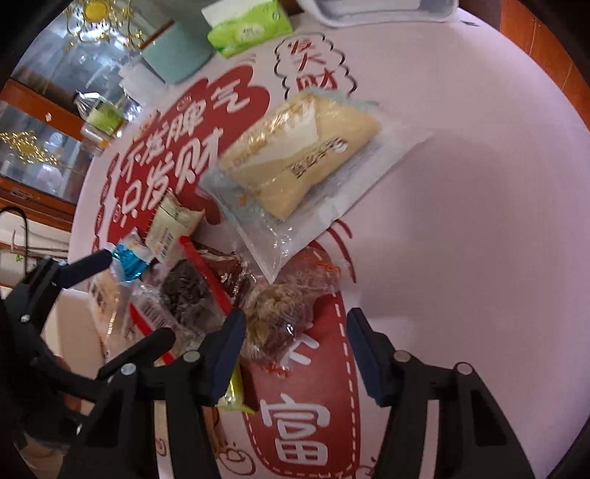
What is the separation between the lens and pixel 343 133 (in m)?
0.130

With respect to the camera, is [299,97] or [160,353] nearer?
[160,353]

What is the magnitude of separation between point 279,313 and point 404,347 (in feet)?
0.266

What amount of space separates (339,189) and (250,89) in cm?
18.8

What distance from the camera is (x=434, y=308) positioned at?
0.391ft

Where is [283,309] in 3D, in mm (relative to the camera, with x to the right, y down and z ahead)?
(-7, 31, 123)

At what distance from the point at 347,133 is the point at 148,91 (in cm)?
48.1

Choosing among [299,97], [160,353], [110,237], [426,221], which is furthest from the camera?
[110,237]

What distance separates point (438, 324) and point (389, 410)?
0.216 ft

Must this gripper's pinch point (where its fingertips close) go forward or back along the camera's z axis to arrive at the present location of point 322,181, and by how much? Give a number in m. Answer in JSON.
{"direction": "forward", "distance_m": 0.032}

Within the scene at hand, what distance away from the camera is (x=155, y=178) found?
248 millimetres

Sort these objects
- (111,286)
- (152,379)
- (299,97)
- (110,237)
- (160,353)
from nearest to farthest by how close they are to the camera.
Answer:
(152,379)
(160,353)
(299,97)
(111,286)
(110,237)

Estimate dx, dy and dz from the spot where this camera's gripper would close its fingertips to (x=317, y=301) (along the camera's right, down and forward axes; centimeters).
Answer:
(1.3, -0.5, 1.7)

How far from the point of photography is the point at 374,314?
13.2 centimetres

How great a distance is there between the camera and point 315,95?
0.148 meters

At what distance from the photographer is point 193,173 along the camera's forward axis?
0.713ft

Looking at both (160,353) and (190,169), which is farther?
(190,169)

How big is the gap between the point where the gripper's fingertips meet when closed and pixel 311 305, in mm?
10

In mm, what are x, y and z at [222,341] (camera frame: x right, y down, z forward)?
(-31, 36, 85)

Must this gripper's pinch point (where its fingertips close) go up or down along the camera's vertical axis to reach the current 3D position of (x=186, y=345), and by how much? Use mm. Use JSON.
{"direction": "down", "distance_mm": 31}

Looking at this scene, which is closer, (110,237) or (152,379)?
(152,379)

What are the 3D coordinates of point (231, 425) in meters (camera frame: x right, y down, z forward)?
(-0.056, 0.149, 0.148)

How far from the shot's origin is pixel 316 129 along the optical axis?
0.448 feet

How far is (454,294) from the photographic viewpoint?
0.116 m

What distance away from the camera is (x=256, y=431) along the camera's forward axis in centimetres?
14.0

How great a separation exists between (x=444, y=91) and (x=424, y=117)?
0.052 m

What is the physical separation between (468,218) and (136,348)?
21.5cm
